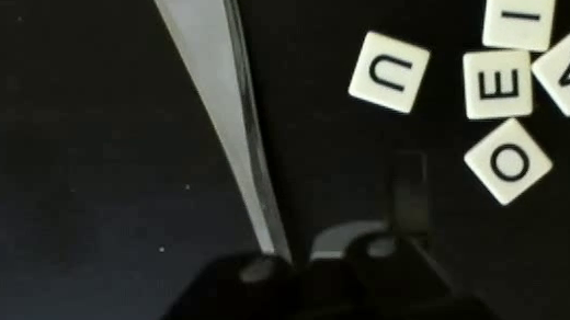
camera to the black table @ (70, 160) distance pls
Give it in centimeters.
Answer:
24.8 cm
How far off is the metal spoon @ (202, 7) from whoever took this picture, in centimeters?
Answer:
22.9 cm
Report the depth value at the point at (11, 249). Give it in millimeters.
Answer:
259 mm
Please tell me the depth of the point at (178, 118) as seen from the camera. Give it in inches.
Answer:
9.4 in
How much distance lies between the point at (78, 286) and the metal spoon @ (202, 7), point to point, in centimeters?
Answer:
9.4 cm
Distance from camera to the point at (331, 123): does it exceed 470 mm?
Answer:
no
